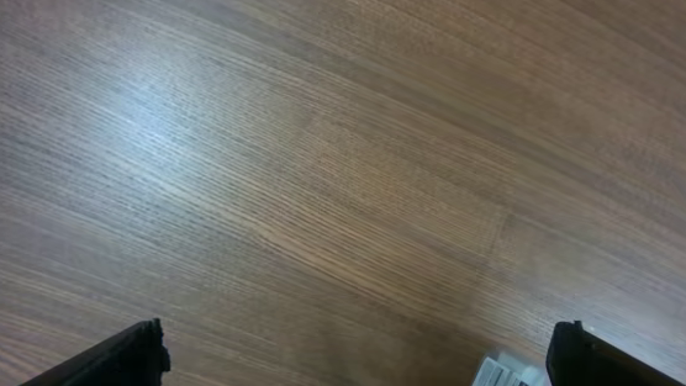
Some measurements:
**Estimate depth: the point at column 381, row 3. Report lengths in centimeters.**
That's 31.1 centimeters.

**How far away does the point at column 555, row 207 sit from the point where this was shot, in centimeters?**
I'd say 31.0 centimeters.

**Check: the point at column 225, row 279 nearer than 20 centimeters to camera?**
Nope.

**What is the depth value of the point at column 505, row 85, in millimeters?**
Depth: 317 millimeters.

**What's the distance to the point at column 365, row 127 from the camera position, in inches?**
Roughly 11.7 inches.

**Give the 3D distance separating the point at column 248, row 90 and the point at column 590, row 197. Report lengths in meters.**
I'd say 0.280 meters.

